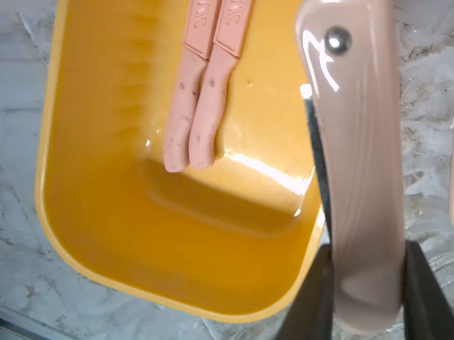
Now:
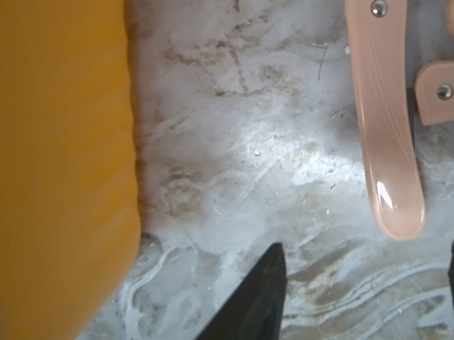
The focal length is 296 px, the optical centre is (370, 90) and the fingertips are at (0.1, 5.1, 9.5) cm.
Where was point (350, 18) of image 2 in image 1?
out of view
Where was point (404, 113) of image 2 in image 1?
out of view
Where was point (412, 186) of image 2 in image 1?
out of view
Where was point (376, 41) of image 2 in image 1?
out of view
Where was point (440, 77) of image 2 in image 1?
out of view
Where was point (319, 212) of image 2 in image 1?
[415, 212]
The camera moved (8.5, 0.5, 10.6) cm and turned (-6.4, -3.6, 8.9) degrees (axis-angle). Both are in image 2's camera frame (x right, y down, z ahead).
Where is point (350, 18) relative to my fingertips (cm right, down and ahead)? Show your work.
In image 1: out of view, so can't triangulate
Estimated depth ~ 10.5 cm
Right of the camera ~ -0.7 cm
Down from the camera ~ -2.4 cm
From the fingertips = (right, down, depth) - fingertips = (-0.7, -2.4, 10.5) - (0.1, 5.1, 9.5) = (-0.8, -7.5, 1.0) cm
Is that point where the fingertips would close? no
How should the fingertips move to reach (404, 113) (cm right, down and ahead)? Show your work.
In image 1: out of view, so can't triangulate
Estimated depth ~ 11.1 cm
Right of the camera = (x - centre x) * depth / focal length = (404 - 370) * 11.1 / 296 = 1.3 cm
Down from the camera = (y - centre y) * depth / focal length = (113 - 90) * 11.1 / 296 = 0.9 cm
From the fingertips = (right, down, depth) - fingertips = (1.3, 0.9, 11.1) - (0.1, 5.1, 9.5) = (1.2, -4.2, 1.6) cm
Is that point where the fingertips would close? no
